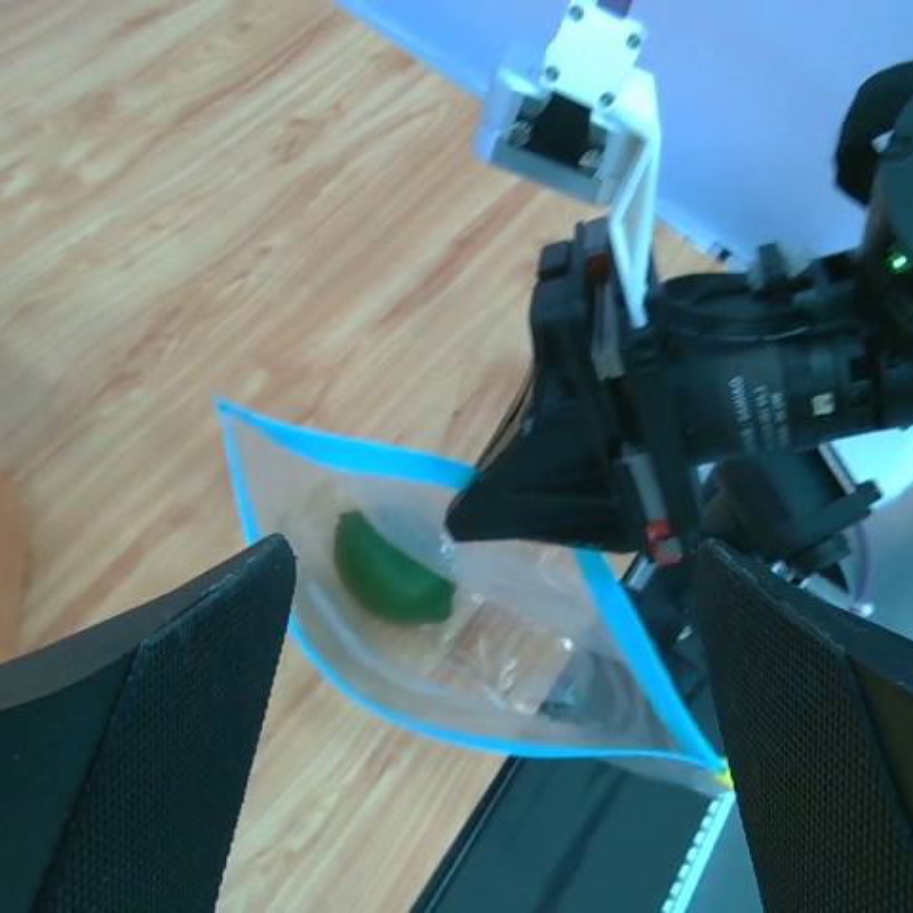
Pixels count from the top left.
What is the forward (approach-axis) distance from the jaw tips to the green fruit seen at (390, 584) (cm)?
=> about 15.1 centimetres
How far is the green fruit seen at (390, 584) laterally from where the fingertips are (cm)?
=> 6.3 centimetres left
